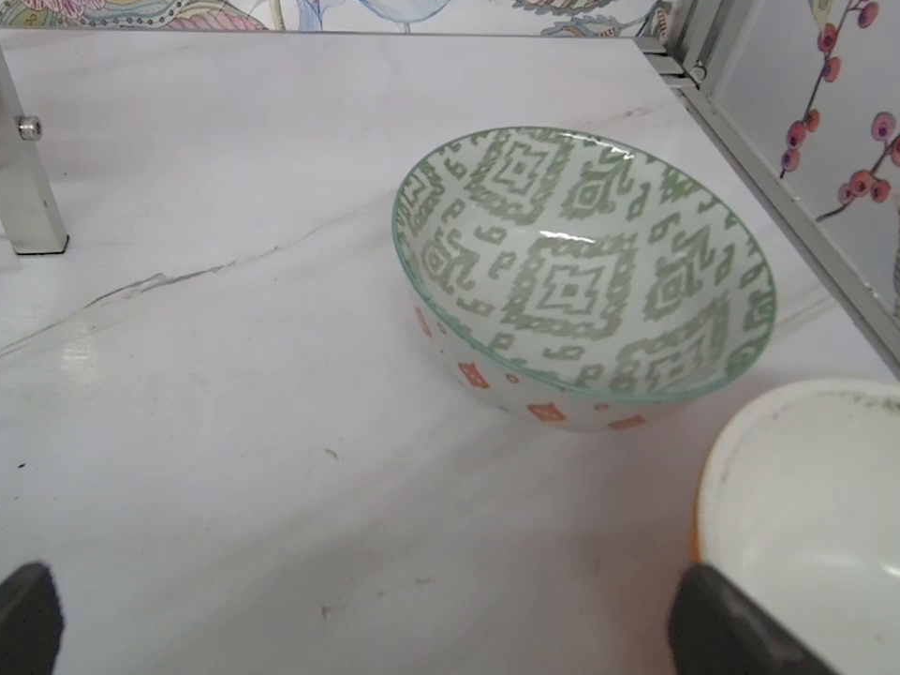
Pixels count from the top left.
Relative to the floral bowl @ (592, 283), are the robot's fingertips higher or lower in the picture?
Lower.
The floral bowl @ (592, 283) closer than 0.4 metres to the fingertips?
Yes.
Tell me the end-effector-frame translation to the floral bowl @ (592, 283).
Right: 0.089 metres; down: 0.035 metres; forward: 0.155 metres.
